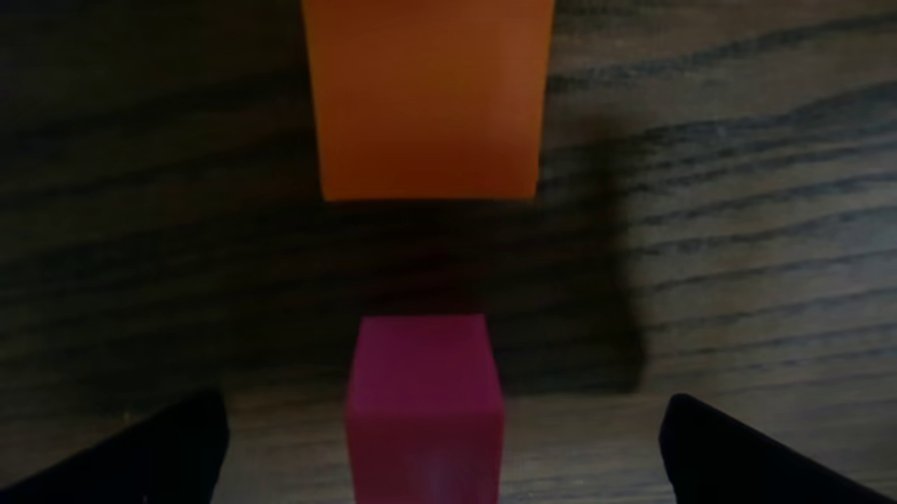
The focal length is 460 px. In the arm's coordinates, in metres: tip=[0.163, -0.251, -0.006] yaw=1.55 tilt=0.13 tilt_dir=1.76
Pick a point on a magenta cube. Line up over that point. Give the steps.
Magenta cube: at (423, 406)
Spot straight below the gripper: (437, 390)
Offset right in the image ≈ -0.003 m
Offset up in the image ≈ 0.022 m (measured parallel to the ground, though from here the point appears below the landing spot)
Image right, in the arm's axes = (cos(yaw), sin(yaw)) = (cos(1.55), sin(1.55)) = (0.021, 1.000)
Image up, in the arm's axes = (-sin(yaw), cos(yaw)) = (-1.000, 0.021)
Move = offset right * image right + offset up * image up = -0.003 * (0.021, 1.000) + 0.022 * (-1.000, 0.021) = (-0.022, -0.003) m
Target = tip + move = (0.163, -0.251) + (-0.022, -0.003) = (0.141, -0.254) m
Distance to move = sqrt((-0.022)^2 + (-0.003)^2) = 0.022 m
Already lined up (within 0.02 m)? 0.022 >= 0.02, so no
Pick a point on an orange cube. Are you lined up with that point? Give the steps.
Orange cube: at (429, 97)
Spot straight below the gripper: (437, 390)
Offset right in the image ≈ -0.001 m
Offset up in the image ≈ 0.067 m
Image right, in the arm's axes = (cos(yaw), sin(yaw)) = (cos(1.55), sin(1.55)) = (0.021, 1.000)
Image up, in the arm's axes = (-sin(yaw), cos(yaw)) = (-1.000, 0.021)
Move = offset right * image right + offset up * image up = -0.001 * (0.021, 1.000) + 0.067 * (-1.000, 0.021) = (-0.067, 0.000) m
Target = tip + move = (0.163, -0.251) + (-0.067, 0.000) = (0.096, -0.251) m
Distance to move = sqrt((-0.067)^2 + 0.000^2) = 0.067 m
Lined up (within 0.02 m)? 0.067 >= 0.02, so no
